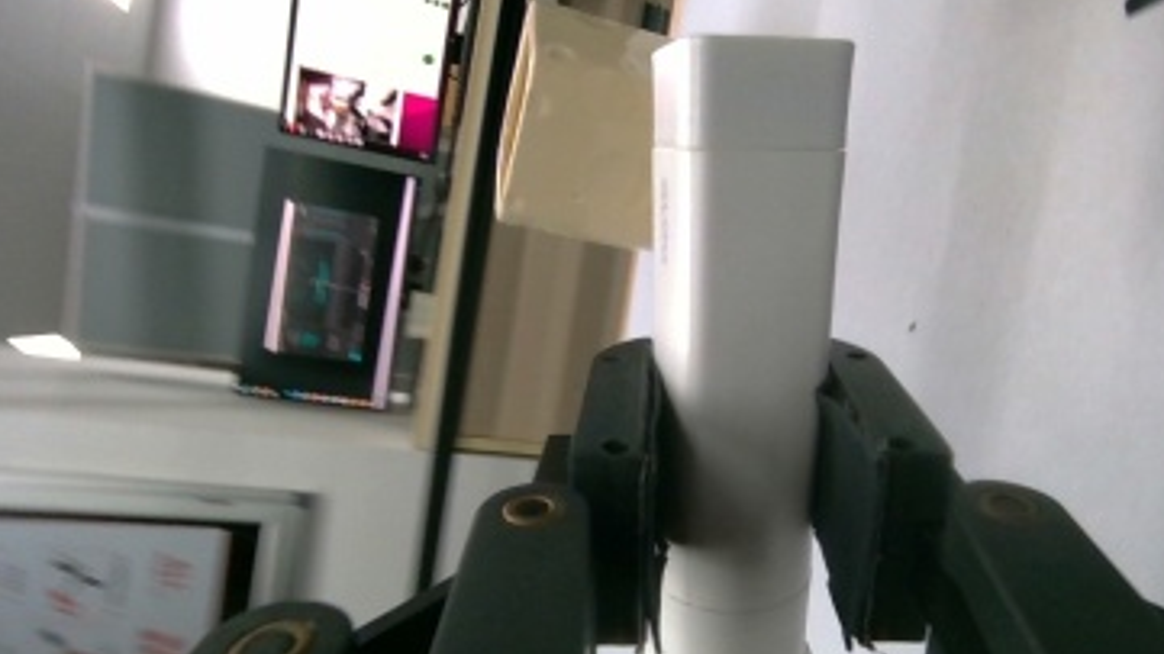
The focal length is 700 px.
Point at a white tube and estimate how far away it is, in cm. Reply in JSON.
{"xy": [749, 120], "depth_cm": 8.0}
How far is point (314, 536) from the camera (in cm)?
139.3
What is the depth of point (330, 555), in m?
1.41
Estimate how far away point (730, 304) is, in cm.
8.6
